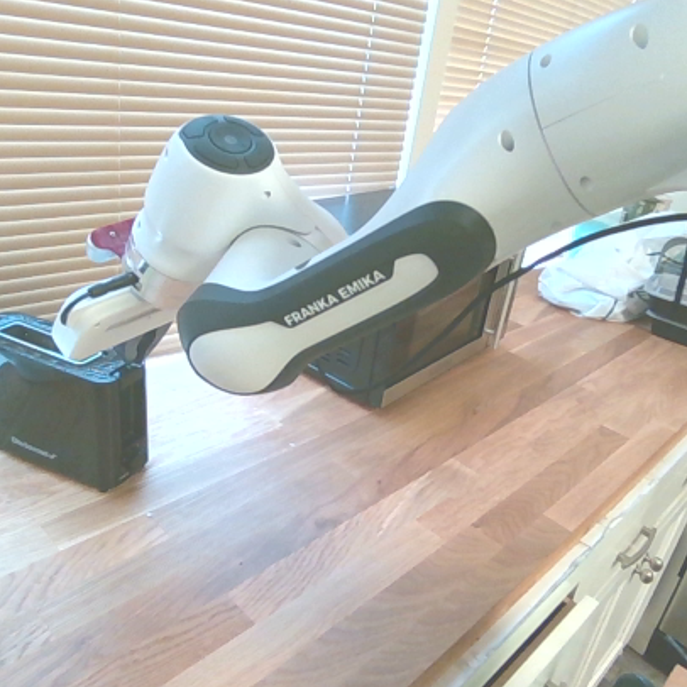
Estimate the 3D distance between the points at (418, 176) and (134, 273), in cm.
29.8
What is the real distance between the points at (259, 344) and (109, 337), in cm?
22.5
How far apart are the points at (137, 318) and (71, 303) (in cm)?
7.8
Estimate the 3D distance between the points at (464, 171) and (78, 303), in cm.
35.1
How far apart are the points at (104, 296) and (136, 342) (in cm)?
12.6
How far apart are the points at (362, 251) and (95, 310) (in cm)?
28.6
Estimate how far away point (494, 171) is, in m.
0.388
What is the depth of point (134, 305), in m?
0.602
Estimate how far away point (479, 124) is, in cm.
39.2
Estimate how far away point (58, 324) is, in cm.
60.0
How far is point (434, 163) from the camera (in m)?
0.404
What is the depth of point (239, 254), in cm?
51.7
